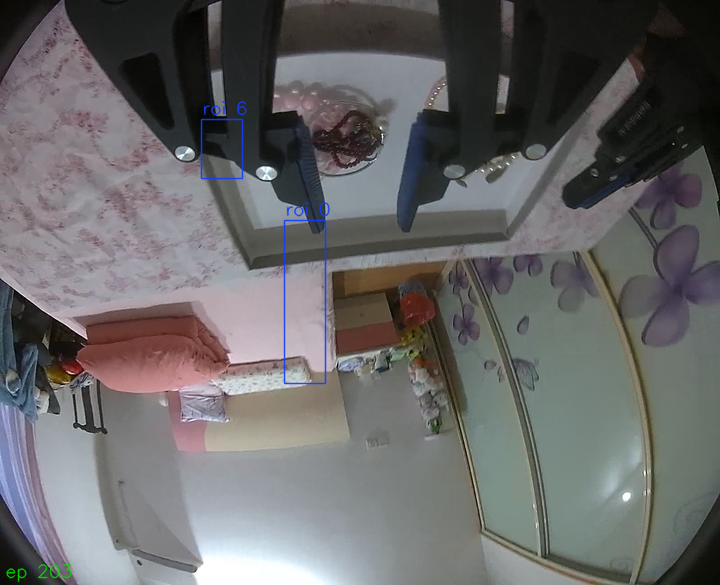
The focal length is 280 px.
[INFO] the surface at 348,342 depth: 1.9 m
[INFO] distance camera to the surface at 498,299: 1.5 m
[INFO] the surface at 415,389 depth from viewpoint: 2.0 m
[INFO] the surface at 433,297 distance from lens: 2.3 m
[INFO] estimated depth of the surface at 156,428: 1.7 m
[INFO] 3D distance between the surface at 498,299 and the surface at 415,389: 1.0 m
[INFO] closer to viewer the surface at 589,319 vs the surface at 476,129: The surface at 476,129
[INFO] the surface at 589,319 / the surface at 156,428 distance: 3.1 m
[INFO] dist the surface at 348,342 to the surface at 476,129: 1.9 m
